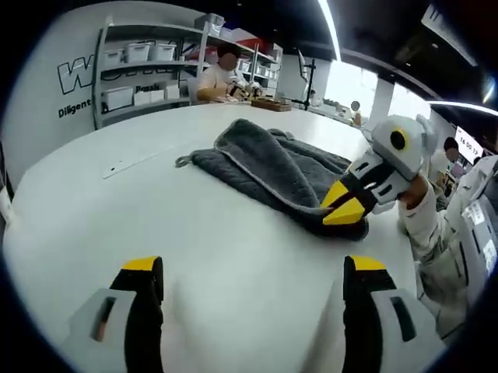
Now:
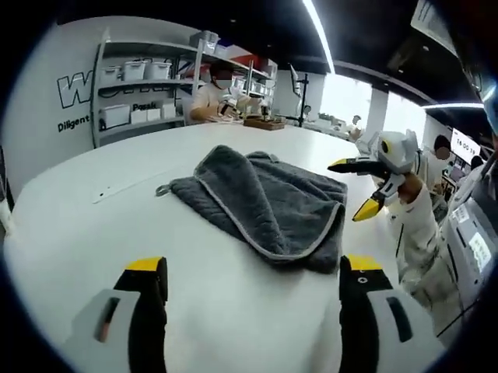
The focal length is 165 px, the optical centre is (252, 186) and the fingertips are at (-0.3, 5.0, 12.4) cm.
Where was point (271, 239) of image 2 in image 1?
[312, 202]
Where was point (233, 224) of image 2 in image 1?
[266, 191]
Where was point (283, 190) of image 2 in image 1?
[306, 163]
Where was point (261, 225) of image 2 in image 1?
[299, 191]
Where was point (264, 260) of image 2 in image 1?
[302, 225]
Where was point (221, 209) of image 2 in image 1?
[250, 178]
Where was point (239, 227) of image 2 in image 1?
[274, 193]
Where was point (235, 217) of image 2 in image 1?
[267, 184]
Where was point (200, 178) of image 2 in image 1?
[222, 149]
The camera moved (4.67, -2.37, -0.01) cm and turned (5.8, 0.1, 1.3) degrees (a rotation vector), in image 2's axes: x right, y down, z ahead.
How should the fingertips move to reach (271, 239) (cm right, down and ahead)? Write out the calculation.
Match in image 1: (312, 202)
Lens distortion: small
Without the rotation = (312, 202) rotated by (-5.8, -0.1, -1.3) degrees = (313, 218)
Disparity in x = 313 - 271 = 42 px
Pixels from centre = 313 - 252 = 61 px
Depth = (focal length × move right - pixels from centre × move ahead) / disparity = (165 × 4.67 - 61 × (-0.01)) / 42 = (770.55 - (-0.61)) / 42 = 771.16 / 42 = 18.4 cm
Right of the camera ≈ 2.3 cm
Down from the camera ≈ 6.2 cm
From the fingertips = (right, down, depth) - fingertips = (2.3, 6.2, 18.4) - (-0.3, 5.0, 12.4) = (2.6, 1.2, 6.0) cm
If I closed now, would that point be between the fingertips? no
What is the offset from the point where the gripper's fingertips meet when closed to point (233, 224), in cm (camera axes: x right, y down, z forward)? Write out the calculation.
Match in image 1: (266, 191)
Lens distortion: small
Without the rotation = (266, 191) rotated by (-5.8, -0.1, -1.3) degrees = (266, 208)
Disparity in x = 266 - 233 = 33 px
Pixels from centre = 266 - 252 = 14 px
Depth = (focal length × move right - pixels from centre × move ahead) / disparity = (165 × 4.67 - 14 × (-0.01)) / 33 = (770.55 - (-0.14)) / 33 = 770.69 / 33 = 23.4 cm
Right of the camera ≈ -2.8 cm
Down from the camera ≈ 5.6 cm
From the fingertips = (right, down, depth) - fingertips = (-2.8, 5.6, 23.4) - (-0.3, 5.0, 12.4) = (-2.5, 0.6, 11.0) cm
If I closed now, would that point be between the fingertips? no
